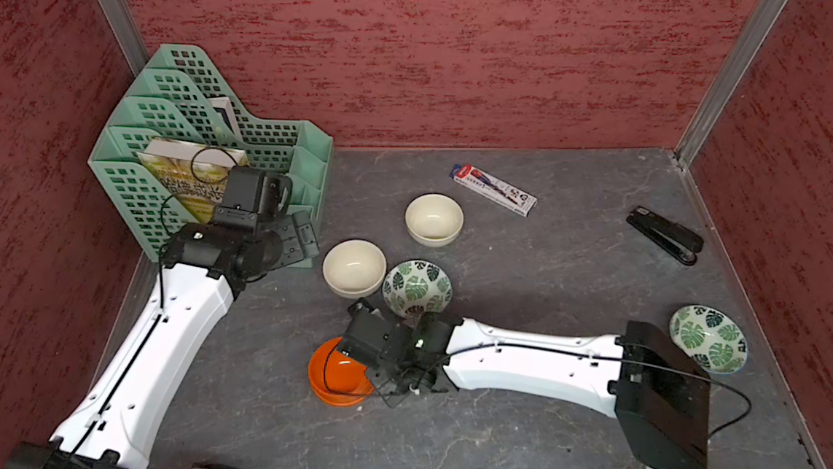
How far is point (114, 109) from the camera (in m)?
0.920
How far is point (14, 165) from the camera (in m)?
0.746
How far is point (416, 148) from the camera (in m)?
1.255
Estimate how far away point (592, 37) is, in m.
1.040
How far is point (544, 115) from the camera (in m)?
1.196
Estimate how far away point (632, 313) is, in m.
0.974
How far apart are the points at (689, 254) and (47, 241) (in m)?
1.134
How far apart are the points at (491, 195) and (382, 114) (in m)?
0.304
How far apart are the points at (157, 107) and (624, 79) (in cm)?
92.8
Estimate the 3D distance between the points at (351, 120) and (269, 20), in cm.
28.9
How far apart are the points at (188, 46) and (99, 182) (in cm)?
33.7
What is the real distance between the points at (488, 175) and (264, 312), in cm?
54.9
